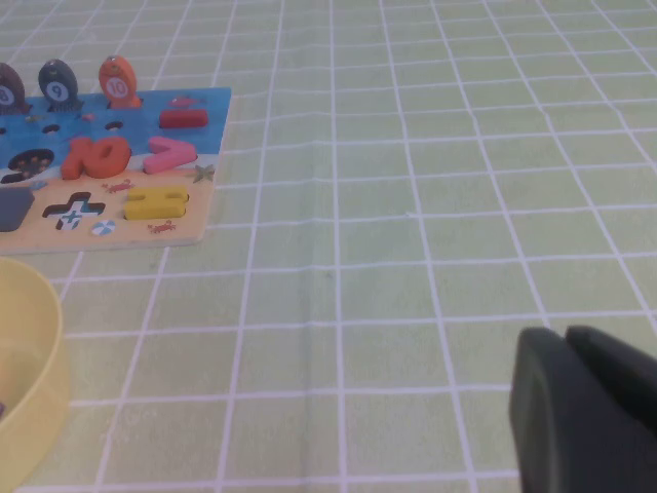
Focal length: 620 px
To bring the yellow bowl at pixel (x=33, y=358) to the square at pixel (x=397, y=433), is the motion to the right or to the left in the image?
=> right
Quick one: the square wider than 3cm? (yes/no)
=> yes
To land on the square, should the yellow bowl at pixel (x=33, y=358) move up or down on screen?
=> down
